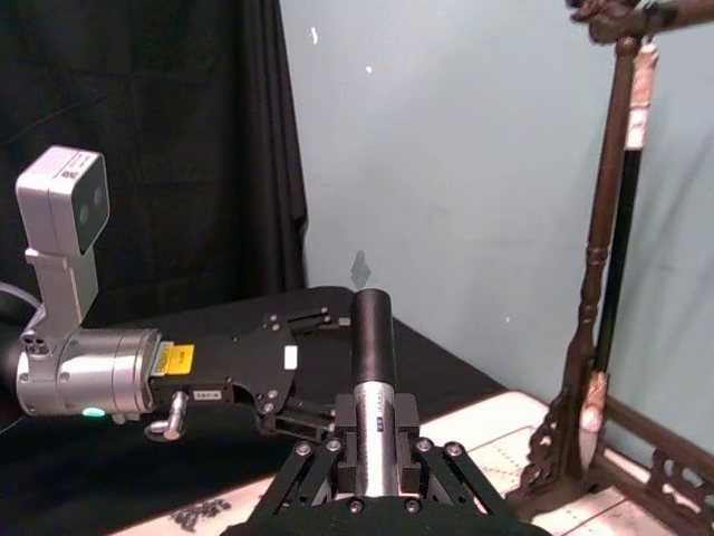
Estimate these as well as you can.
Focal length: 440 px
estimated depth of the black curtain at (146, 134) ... 78 cm
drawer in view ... N
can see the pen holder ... N
